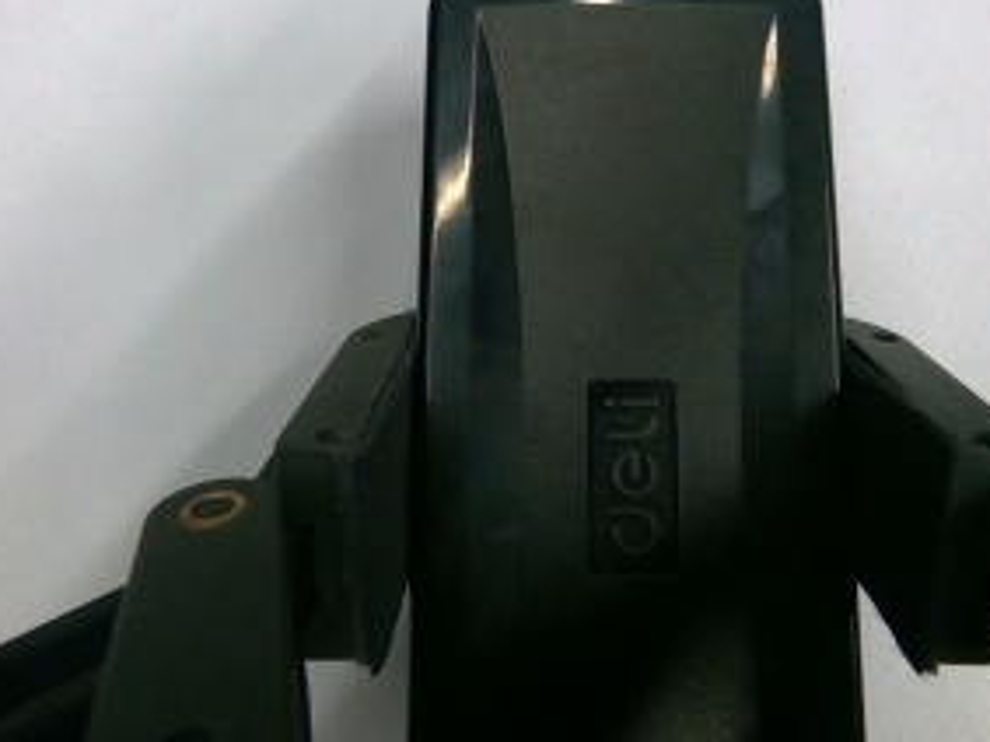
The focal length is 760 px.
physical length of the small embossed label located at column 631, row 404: 0.02 m.
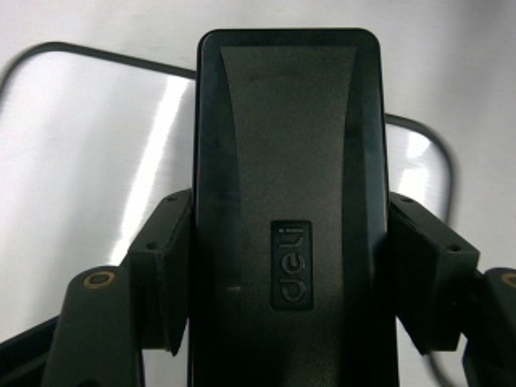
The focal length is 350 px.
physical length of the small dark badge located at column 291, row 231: 0.02 m.
